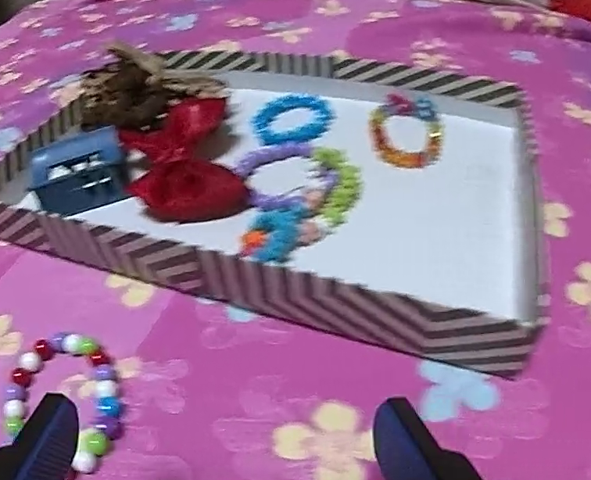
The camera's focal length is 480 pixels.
<question>What's the z-distance of pixel (195, 479) from the camera?
A. 77 mm
B. 163 mm</question>
<answer>B. 163 mm</answer>
<question>Which one is farther, camera-wise: pixel (227, 18) or pixel (396, 384)?
A. pixel (396, 384)
B. pixel (227, 18)</question>
<answer>B. pixel (227, 18)</answer>
<question>How far is pixel (396, 384) away from pixel (186, 66)?
A. 508 mm
B. 222 mm
C. 336 mm</question>
<answer>C. 336 mm</answer>
